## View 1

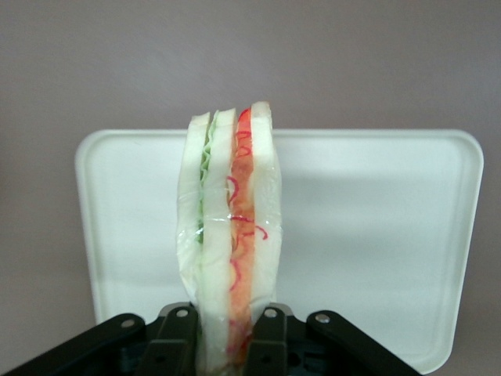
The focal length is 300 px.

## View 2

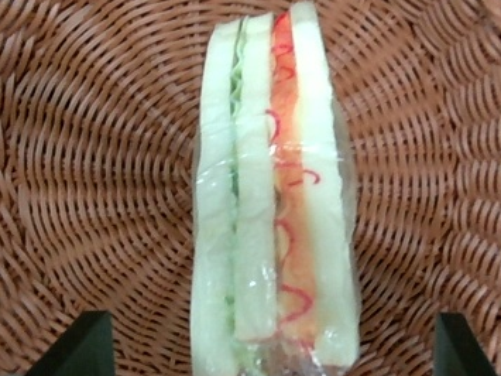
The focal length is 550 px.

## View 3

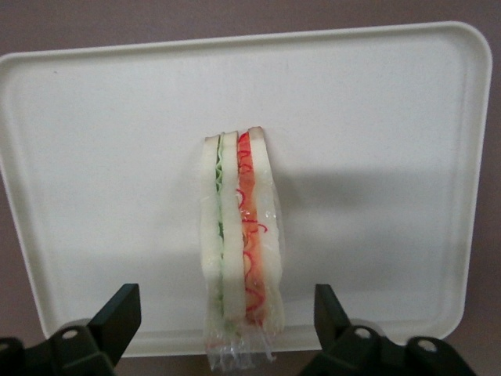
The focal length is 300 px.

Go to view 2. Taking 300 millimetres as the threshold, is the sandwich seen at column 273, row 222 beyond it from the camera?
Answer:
No.
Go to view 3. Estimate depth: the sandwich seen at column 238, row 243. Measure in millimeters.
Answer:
183
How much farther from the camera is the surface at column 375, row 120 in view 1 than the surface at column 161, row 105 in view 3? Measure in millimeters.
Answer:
48
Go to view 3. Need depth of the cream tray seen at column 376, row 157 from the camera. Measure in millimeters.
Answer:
244
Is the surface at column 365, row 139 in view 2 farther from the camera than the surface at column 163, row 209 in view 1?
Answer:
No.
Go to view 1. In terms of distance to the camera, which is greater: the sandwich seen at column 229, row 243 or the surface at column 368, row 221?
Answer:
surface at column 368, row 221
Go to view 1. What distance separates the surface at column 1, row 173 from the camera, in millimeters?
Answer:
293
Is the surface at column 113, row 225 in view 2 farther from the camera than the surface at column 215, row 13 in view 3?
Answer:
Yes.
